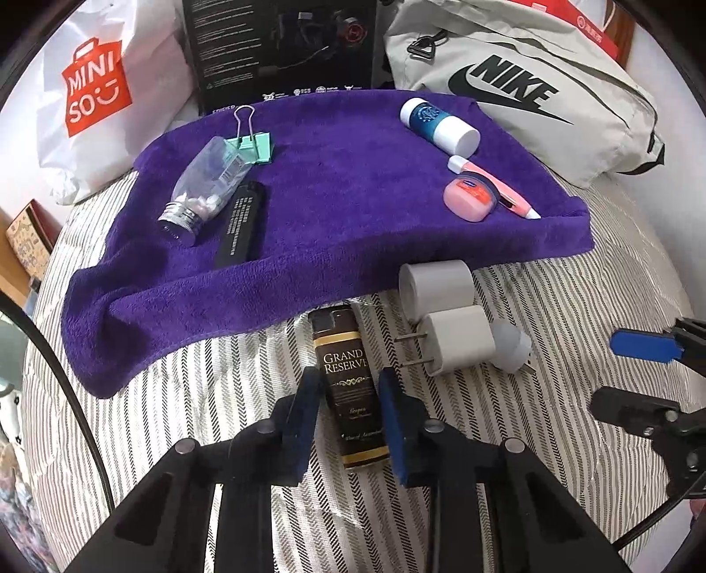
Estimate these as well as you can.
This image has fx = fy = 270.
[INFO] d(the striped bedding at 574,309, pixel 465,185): 120 mm
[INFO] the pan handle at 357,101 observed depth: not found
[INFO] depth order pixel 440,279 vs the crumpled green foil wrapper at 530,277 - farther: no crumpled green foil wrapper visible
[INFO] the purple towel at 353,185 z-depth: 182 mm
